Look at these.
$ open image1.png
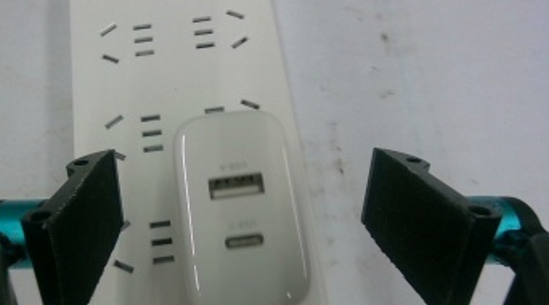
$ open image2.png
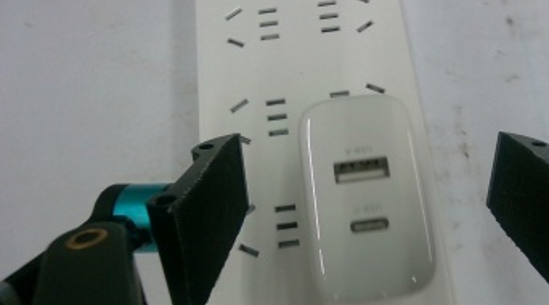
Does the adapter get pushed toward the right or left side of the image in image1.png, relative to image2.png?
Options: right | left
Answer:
left
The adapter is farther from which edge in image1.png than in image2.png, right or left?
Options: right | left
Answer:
right
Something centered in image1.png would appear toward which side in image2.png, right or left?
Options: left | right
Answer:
right
